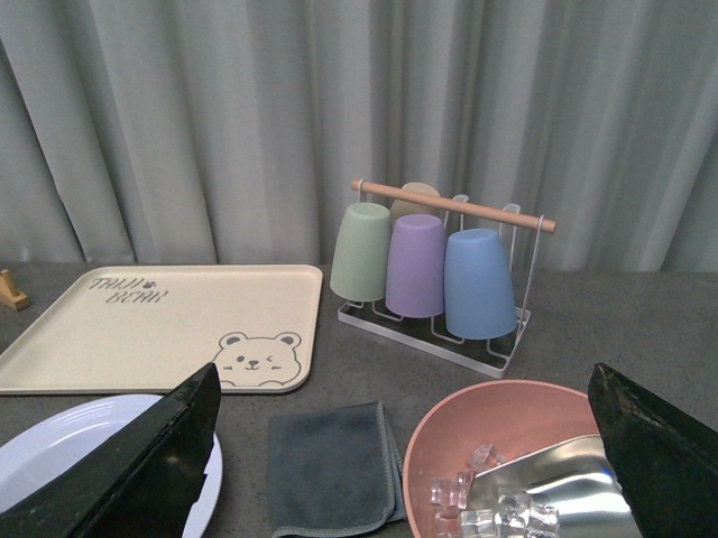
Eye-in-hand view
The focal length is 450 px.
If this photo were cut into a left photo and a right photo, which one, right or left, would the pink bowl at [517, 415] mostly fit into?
right
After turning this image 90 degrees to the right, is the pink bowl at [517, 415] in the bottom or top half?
bottom
